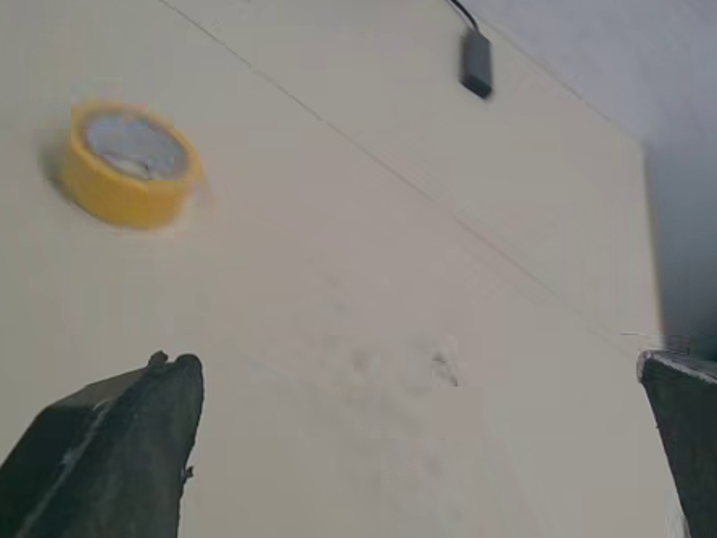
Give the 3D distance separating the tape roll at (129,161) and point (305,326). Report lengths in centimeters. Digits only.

8.5

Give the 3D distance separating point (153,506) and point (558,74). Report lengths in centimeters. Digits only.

69.0

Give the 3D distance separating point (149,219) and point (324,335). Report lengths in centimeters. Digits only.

7.6

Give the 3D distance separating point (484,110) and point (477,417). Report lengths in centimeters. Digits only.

30.8

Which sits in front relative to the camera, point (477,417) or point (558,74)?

point (477,417)

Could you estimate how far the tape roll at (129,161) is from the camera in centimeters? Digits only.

22.7

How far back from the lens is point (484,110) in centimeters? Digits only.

49.5

